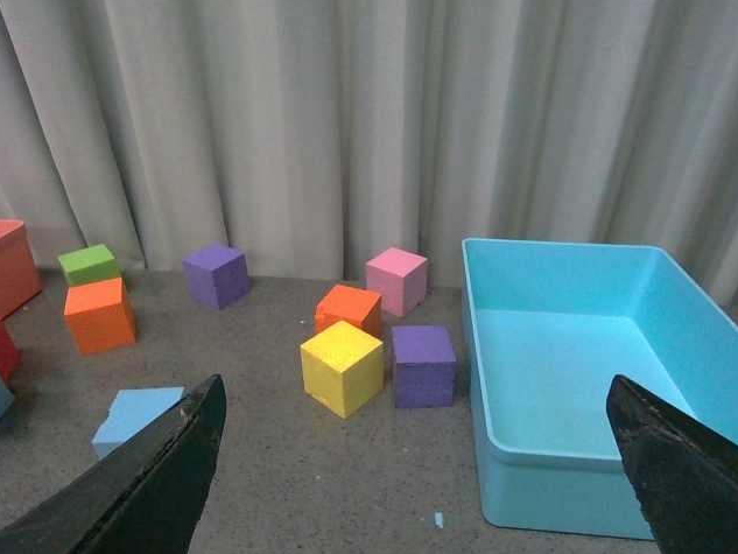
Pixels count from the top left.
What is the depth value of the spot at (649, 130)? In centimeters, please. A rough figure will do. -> About 60 cm.
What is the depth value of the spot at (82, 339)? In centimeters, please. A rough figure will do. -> About 53 cm.
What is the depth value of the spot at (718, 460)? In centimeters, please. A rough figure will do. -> About 7 cm.
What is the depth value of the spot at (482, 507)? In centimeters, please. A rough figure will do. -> About 37 cm.
